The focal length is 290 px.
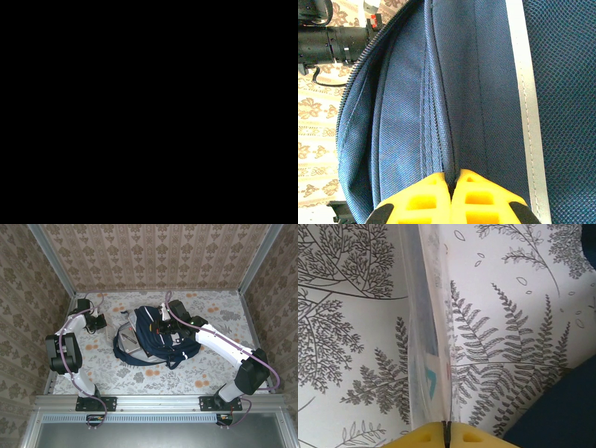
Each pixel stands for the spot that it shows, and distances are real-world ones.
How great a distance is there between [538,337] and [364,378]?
11.7 centimetres

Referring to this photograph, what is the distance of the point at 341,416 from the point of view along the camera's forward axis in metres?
0.154

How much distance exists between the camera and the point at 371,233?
151 mm

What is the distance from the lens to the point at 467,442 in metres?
0.078

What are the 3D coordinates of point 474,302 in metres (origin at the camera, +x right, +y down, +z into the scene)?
(0.017, -0.020, 0.178)

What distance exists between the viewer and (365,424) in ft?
0.521

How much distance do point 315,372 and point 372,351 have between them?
3.0cm

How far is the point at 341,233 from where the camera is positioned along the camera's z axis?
145mm

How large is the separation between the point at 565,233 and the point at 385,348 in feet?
0.477

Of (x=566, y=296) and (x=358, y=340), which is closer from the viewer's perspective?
(x=358, y=340)

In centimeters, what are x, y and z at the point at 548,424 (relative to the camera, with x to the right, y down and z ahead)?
(5.8, 5.0, 16.5)

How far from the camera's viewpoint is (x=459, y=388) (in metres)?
0.179

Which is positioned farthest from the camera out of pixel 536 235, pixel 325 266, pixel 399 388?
pixel 536 235

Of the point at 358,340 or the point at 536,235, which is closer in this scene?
the point at 358,340

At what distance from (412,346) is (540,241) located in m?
0.111

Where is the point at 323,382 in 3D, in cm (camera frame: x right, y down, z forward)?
(-6.4, 2.4, 14.9)

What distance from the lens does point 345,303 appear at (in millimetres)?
149

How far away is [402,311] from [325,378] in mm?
53

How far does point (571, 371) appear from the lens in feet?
0.671

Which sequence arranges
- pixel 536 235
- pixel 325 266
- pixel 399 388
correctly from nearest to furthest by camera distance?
pixel 325 266 → pixel 399 388 → pixel 536 235

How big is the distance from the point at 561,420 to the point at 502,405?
0.134ft

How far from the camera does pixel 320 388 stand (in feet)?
0.486

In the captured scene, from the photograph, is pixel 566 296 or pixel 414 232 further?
pixel 566 296
